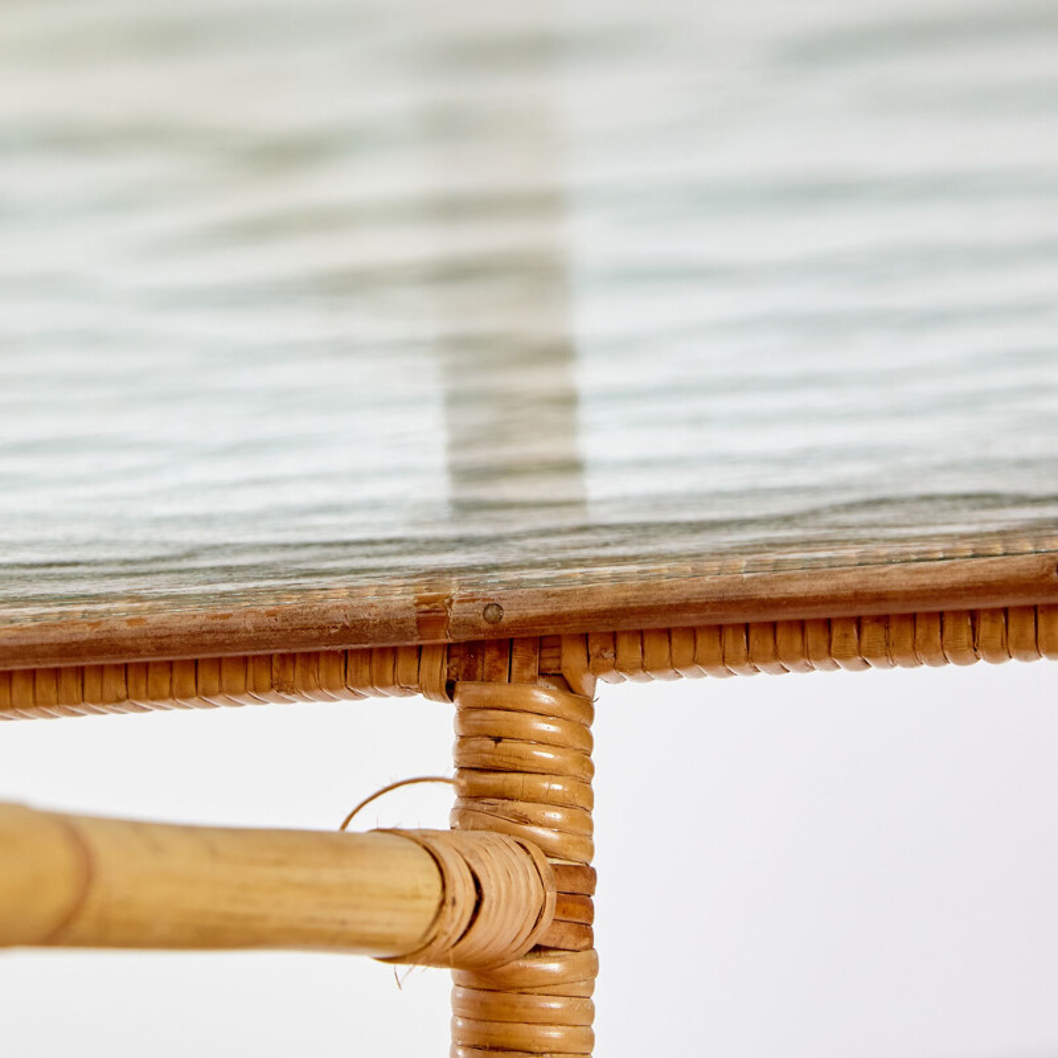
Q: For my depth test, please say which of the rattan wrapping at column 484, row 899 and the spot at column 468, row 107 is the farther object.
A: The rattan wrapping at column 484, row 899.
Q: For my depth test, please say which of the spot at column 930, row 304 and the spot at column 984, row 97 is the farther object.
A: The spot at column 930, row 304.
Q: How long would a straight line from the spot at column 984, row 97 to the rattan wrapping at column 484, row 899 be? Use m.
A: 0.203m.
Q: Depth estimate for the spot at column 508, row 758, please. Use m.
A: 0.498m.
